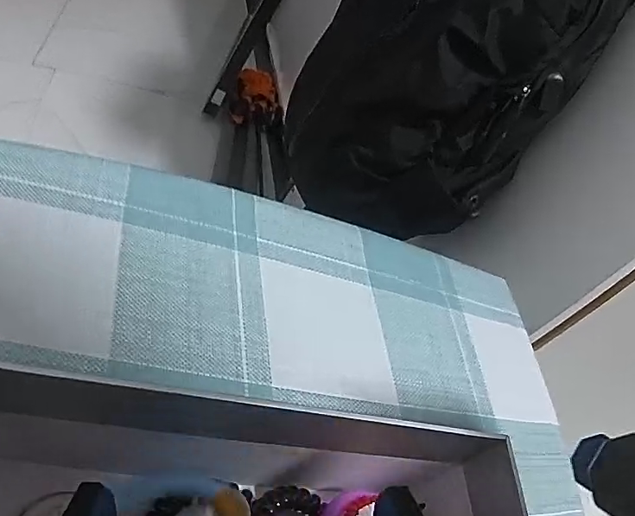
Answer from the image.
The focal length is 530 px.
> How far back from the lens is the open grey box at x=244, y=410 (centimetres)?
13.8 centimetres
> What is the depth value of the teal checked tablecloth at x=36, y=263 (centimetres)?
19.7 centimetres
> Give the depth of the black backpack at x=460, y=81 relative to the camera. (in centimetres)
42.3 centimetres
> What's farther from the viewpoint: the spot at x=416, y=18 or the spot at x=15, y=270?
The spot at x=416, y=18
> At what distance from the camera does the spot at x=572, y=38 appear (centimetres)?
37.1 centimetres
